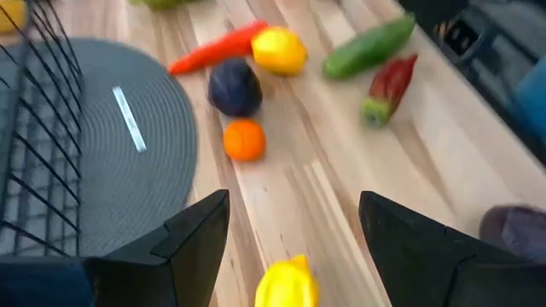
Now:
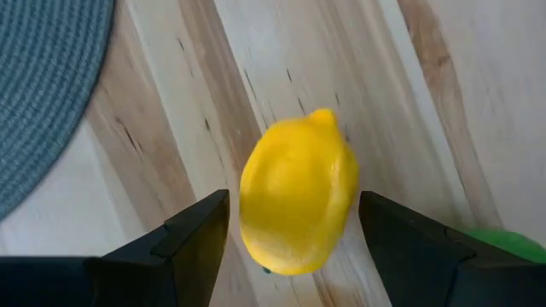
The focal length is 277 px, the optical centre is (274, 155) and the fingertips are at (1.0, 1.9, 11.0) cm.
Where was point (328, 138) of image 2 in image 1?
[302, 270]
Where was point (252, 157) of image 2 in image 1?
[259, 285]
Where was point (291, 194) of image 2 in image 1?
[281, 305]
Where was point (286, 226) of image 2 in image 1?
out of view
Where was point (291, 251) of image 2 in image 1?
out of view
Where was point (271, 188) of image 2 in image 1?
[270, 303]
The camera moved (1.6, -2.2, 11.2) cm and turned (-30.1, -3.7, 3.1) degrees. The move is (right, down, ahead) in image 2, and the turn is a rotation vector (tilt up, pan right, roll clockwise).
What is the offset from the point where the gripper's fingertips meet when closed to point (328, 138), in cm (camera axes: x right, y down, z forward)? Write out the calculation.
Match in image 1: (302, 270)
Lens distortion: small, but the point shifts too little to triangulate reliably
Depth by eye ≈ 10.5 cm
Right of the camera = (x - centre x) · depth / focal length = (328 - 274) · 10.5 / 277 = 2.0 cm
Down from the camera = (y - centre y) · depth / focal length = (138 - 155) · 10.5 / 277 = -0.6 cm
Offset = (right, down, depth) - fingertips = (2.0, -0.6, 10.5) - (1.0, 1.9, 11.0) = (1.0, -2.5, -0.5) cm
Between the fingers? no
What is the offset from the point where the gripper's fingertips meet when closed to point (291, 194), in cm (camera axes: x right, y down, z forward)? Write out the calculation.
Match in image 1: (281, 305)
Lens distortion: small
With the camera's turn undone = (281, 305) rotated by (30.1, 3.7, -3.1) degrees = (301, 146)
Parallax in y = 146 - 194 = -48 px
Pixels from centre = 146 - 155 = -9 px
Depth = (focal length · move down - pixels from centre · move ahead) / parallax = (277 · (-2.2) - (-9) · 11.2) / (-48) = (-609.4 - (-100.8)) / (-48) = -508.6 / (-48) = 10.6 cm
Right of the camera = (x - centre x) · depth / focal length = (291 - 274) · 10.6 / 277 = 0.7 cm
Down from the camera = (y - centre y) · depth / focal length = (194 - 155) · 10.6 / 277 = 1.5 cm
Offset = (right, down, depth) - fingertips = (0.7, 1.5, 10.6) - (1.0, 1.9, 11.0) = (-0.3, -0.4, -0.4) cm
Between the fingers? yes
